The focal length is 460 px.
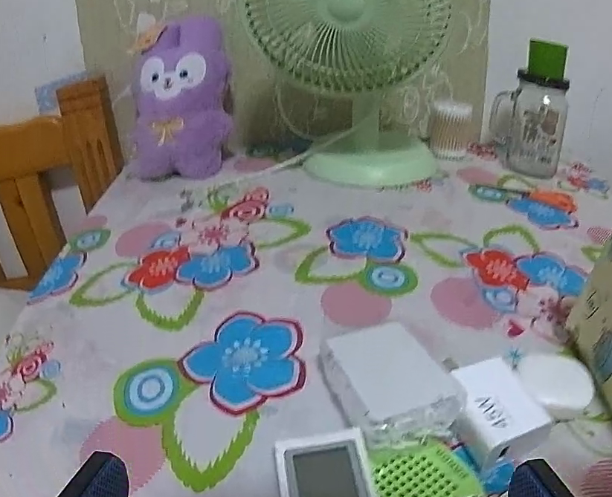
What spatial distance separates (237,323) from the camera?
328 millimetres

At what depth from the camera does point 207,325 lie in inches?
12.89

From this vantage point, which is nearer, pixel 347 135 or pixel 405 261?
pixel 405 261

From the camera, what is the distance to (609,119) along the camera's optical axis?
659 mm

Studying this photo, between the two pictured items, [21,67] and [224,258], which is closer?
[224,258]

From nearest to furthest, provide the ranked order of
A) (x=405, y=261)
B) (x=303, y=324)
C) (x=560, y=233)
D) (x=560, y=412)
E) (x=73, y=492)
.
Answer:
(x=73, y=492), (x=560, y=412), (x=303, y=324), (x=405, y=261), (x=560, y=233)

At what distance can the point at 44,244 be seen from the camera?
2.267 feet

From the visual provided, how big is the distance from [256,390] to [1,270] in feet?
2.360

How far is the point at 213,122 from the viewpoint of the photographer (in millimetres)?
558

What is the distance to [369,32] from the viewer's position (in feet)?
1.315

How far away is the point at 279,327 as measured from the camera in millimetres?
320

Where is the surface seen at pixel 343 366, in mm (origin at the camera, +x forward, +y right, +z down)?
(242, 20, 64)

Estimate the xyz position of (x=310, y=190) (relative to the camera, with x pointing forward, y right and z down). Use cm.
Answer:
(52.1, 0.5, -6.6)

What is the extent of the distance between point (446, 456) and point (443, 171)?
1.381 ft

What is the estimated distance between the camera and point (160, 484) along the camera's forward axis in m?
0.212

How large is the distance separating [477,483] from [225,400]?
154 mm

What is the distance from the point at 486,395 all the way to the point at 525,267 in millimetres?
191

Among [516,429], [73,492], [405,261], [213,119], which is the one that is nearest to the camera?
[73,492]

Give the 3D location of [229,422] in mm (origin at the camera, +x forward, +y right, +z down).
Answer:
(249, -45, 100)

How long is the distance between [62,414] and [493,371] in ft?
0.891

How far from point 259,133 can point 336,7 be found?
0.994 feet

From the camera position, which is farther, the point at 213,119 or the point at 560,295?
the point at 213,119

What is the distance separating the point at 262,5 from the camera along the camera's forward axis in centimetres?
41.1
